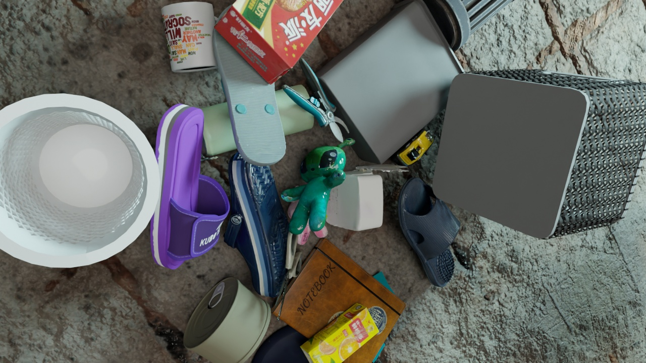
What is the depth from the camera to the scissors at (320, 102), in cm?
72.8
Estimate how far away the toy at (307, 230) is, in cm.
81.2
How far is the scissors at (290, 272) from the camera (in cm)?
75.6
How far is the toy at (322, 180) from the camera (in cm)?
75.3
